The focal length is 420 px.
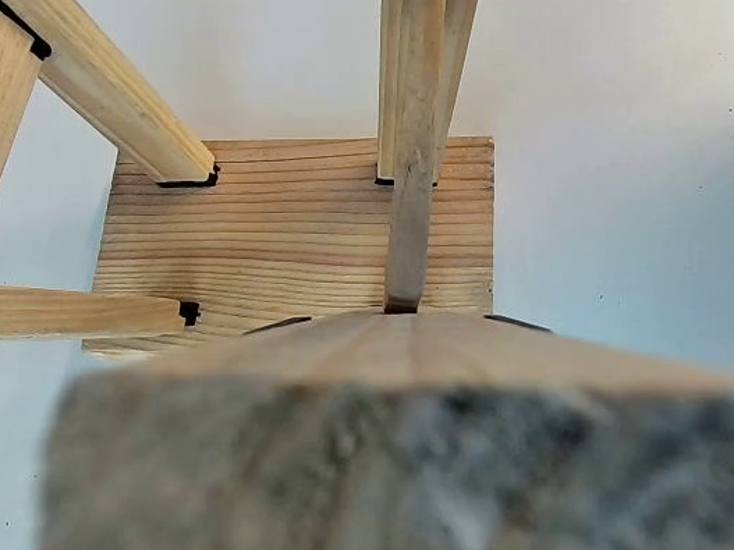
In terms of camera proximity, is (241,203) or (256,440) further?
(241,203)

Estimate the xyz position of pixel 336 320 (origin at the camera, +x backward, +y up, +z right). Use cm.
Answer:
(-12.0, -1.3, -0.9)

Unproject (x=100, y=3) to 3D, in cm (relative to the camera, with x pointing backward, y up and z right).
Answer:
(-34.8, 20.8, -20.4)

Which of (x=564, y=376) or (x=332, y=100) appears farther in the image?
(x=332, y=100)

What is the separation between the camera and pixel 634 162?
256 millimetres

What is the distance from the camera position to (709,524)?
67mm

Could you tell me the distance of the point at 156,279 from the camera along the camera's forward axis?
0.796 ft

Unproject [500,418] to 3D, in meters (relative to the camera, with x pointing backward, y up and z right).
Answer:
(-0.071, -0.025, 0.023)

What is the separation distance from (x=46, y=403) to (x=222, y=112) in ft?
0.721

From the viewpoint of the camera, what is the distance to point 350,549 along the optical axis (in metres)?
0.057

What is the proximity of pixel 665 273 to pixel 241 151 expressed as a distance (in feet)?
0.834

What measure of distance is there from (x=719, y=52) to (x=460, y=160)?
185 mm

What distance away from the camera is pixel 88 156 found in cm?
31.3

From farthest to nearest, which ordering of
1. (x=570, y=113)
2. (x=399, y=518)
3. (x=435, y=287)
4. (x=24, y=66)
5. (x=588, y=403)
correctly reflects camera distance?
(x=570, y=113) → (x=435, y=287) → (x=24, y=66) → (x=588, y=403) → (x=399, y=518)

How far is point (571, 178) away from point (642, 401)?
0.206 metres

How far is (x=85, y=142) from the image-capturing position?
0.316 meters

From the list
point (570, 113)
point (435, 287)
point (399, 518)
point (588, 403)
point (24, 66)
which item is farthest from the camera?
point (570, 113)

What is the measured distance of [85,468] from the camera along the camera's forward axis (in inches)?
3.58

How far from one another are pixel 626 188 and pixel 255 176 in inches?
8.66

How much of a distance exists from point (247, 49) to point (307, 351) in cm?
29.6

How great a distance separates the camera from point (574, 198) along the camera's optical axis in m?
0.256

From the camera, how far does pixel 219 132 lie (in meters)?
0.303

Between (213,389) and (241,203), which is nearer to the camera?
(213,389)
